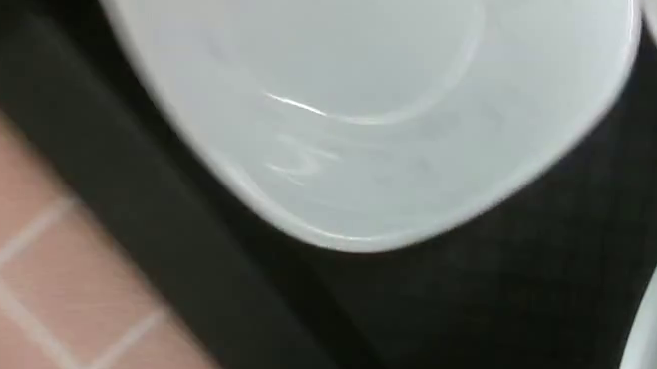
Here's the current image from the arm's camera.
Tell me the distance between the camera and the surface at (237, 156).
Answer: 9.5 in
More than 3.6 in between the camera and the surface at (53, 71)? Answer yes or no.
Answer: yes
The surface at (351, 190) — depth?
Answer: 9.8 in
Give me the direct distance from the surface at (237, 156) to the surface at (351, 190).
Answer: 1.3 in
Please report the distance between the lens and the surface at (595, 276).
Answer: 10.9 in
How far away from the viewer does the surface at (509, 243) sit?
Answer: 10.7 in
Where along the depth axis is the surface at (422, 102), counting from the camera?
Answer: 10.2 in
